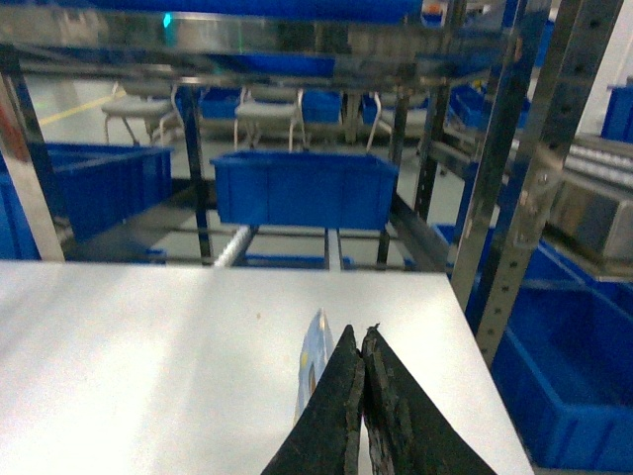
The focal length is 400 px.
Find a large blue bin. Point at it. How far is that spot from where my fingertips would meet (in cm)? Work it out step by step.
Where the fingertips would meet: at (358, 333), depth ≈ 10.1 cm
Large blue bin: at (328, 177), depth ≈ 99.4 cm
Forward = object depth - fingertip depth = 99.4 - 10.1 = 89.3 cm
Right of the fingertips ≈ 0.4 cm
Down from the fingertips ≈ -19.1 cm
Straight-line distance = √(forward² + right² + down²) = √(89.3² + 0.4² + (-19.1)²) = 91.3 cm
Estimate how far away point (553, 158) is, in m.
0.547
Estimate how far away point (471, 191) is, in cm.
56.9
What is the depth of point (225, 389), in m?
0.416
